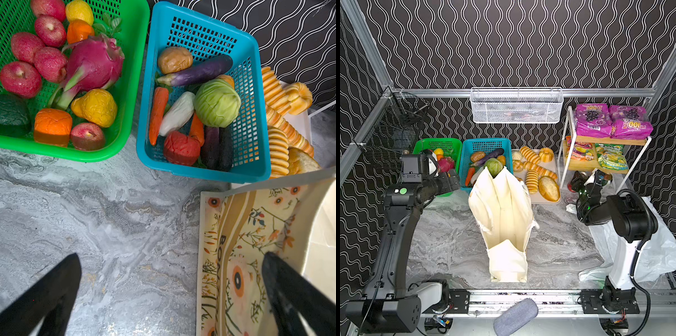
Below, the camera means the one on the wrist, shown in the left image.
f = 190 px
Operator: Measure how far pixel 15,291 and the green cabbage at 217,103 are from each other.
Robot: 45 cm
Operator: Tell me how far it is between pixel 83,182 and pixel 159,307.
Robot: 25 cm or so.
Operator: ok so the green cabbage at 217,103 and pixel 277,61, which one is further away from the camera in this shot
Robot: That would be pixel 277,61.
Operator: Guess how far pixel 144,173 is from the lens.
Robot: I'd say 40 cm.
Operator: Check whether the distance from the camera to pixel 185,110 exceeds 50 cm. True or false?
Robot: False
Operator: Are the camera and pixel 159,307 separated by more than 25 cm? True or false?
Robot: True
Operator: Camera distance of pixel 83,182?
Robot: Around 36 cm.
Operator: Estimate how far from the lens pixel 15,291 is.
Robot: I'd estimate 30 cm.
